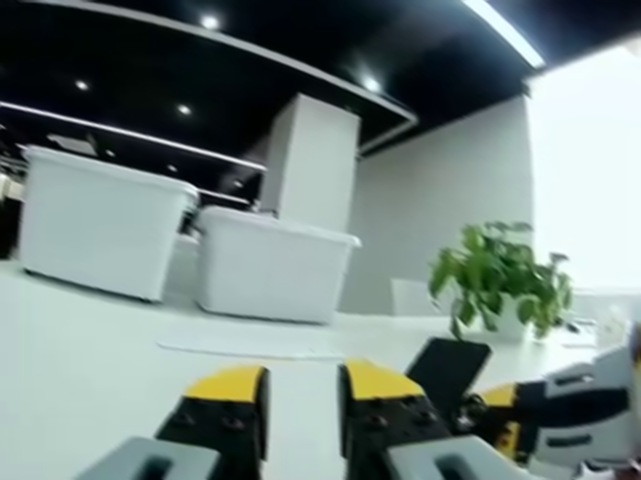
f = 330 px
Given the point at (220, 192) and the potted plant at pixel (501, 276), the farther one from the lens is the point at (220, 192).
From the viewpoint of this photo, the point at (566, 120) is 197 cm away.
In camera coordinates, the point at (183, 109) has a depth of 394 cm.
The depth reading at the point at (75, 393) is 18 cm.
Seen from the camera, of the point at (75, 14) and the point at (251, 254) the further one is the point at (75, 14).
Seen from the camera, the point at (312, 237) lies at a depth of 79 cm.
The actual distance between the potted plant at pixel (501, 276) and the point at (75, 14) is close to 395 cm.
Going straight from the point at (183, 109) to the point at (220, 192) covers 192 cm.
